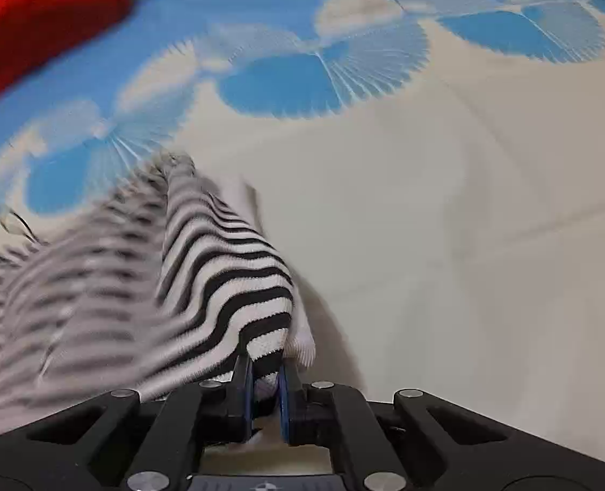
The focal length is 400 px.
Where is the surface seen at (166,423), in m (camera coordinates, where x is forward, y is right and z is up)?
(0.073, -0.027, -0.036)

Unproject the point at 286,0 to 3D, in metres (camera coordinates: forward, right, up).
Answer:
(0.582, -0.018, 0.411)

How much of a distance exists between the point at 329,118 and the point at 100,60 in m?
0.56

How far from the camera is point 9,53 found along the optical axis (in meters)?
0.68

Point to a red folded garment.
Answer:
(24, 24)

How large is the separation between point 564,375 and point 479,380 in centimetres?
6.0

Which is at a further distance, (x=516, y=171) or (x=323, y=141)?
(x=323, y=141)

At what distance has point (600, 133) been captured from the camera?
0.30 meters

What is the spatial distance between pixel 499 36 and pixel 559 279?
0.34 metres

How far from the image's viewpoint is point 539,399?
201 millimetres

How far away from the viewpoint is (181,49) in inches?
22.33

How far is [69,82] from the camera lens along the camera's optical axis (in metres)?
0.65

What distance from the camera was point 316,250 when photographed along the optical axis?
0.30m

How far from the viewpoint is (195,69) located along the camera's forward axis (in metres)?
0.51

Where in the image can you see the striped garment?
[207, 287]

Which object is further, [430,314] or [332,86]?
[332,86]

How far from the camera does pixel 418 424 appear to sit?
0.246 ft

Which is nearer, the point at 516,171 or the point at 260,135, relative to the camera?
the point at 516,171

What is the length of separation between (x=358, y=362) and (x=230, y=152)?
9.49 inches
